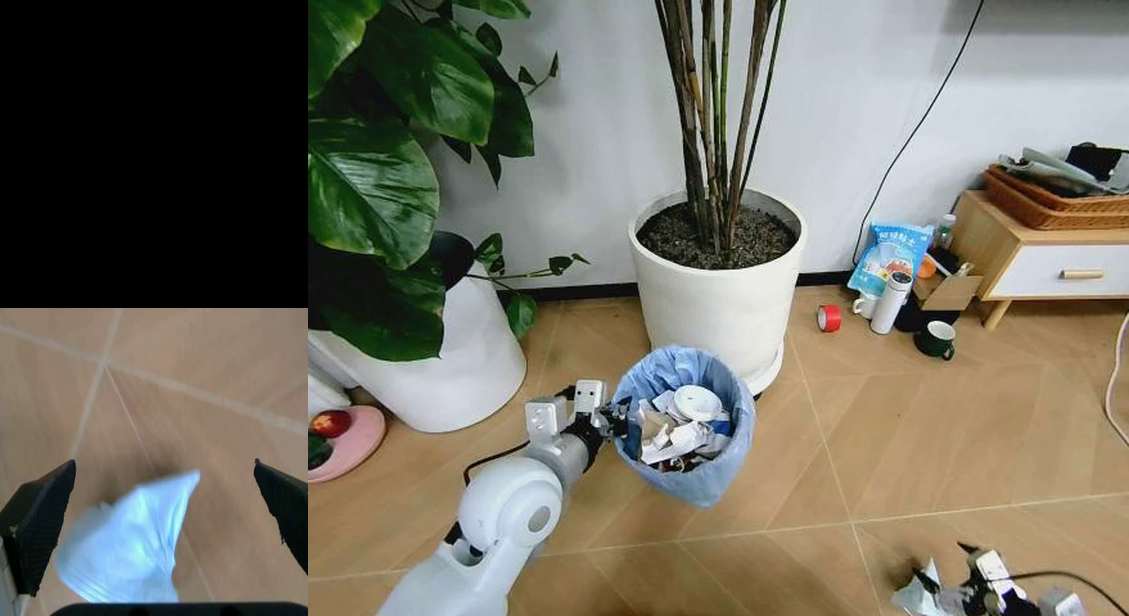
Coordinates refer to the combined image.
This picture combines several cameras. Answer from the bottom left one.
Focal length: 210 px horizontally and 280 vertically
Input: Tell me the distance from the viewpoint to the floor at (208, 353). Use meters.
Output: Approx. 0.292 m
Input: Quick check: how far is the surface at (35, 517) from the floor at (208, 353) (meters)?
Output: Approx. 0.279 m
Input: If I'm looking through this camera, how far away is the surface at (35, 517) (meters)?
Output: Approx. 0.075 m
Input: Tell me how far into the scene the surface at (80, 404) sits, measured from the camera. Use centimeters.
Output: Approx. 25.7 cm
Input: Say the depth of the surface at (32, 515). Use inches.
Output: Approx. 2.9 in
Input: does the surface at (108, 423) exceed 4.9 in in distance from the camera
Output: Yes
